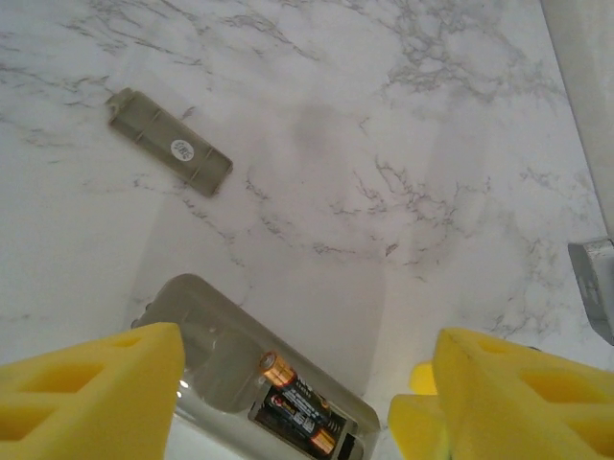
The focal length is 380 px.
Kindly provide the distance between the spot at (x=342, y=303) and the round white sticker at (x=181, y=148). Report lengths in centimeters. 12.1 cm.
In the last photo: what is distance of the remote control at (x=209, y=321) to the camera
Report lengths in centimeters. 15.0 cm.
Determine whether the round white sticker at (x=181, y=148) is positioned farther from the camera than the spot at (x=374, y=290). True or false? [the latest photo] False.
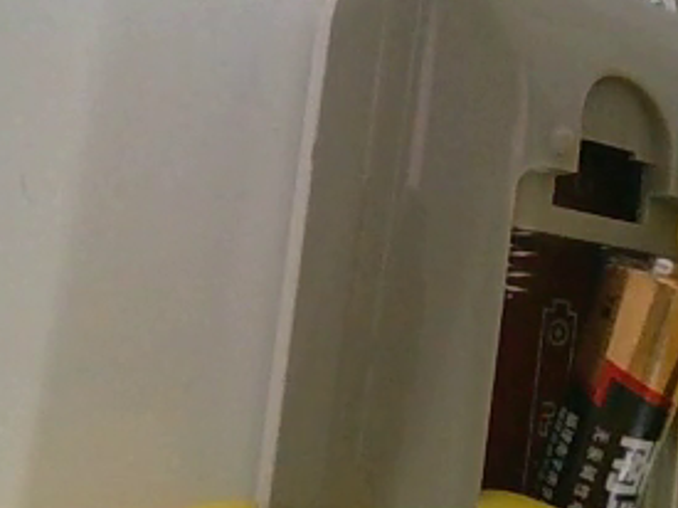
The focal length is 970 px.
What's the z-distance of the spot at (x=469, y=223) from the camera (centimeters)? 8.5 cm.
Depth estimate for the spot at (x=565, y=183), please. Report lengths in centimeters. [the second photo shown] 9.4 cm.
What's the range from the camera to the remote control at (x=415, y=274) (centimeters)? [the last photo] 8.5 cm.
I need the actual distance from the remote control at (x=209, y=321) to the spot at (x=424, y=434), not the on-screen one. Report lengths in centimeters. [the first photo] 9.4 cm.
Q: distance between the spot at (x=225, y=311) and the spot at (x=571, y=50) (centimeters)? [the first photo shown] 65.0 cm.
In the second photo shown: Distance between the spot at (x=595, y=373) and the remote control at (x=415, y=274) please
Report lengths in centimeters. 2.4 cm.
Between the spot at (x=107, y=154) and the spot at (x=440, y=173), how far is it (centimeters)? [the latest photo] 3.0 cm.
